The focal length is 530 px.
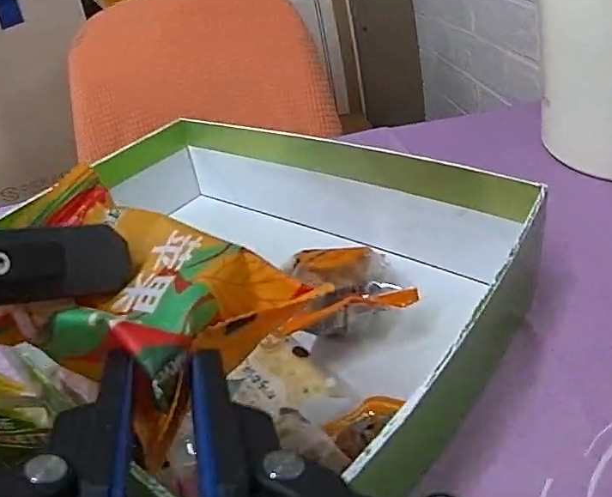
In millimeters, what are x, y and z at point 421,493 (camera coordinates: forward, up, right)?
(193, -96, 51)

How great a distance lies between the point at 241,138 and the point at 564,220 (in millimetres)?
231

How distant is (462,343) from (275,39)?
61.3cm

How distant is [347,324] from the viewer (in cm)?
25.6

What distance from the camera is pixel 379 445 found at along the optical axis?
0.14 meters

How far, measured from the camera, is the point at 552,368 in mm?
234

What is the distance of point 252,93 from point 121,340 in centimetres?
62.7

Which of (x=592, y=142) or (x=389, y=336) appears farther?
(x=592, y=142)

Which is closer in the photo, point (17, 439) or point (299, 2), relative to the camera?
point (17, 439)

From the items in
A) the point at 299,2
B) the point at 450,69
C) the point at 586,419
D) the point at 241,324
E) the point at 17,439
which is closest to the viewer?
the point at 241,324

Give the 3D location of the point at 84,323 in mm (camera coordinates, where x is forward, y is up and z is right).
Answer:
(120, -19, -53)

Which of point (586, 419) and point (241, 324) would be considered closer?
point (241, 324)

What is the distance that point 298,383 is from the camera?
0.23 m

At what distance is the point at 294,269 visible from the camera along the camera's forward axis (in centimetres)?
26.0

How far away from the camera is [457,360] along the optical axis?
0.17m

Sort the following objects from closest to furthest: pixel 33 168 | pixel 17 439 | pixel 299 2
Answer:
pixel 17 439 → pixel 33 168 → pixel 299 2

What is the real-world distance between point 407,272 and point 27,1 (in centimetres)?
73.9

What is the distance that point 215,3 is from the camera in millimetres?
672

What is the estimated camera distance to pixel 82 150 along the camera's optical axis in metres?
0.69

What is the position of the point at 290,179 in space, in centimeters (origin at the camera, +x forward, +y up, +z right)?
(34.6, 4.5, -1.0)

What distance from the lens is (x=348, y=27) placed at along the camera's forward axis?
40.38 inches

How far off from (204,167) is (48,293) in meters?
0.30

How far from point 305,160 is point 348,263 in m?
0.10
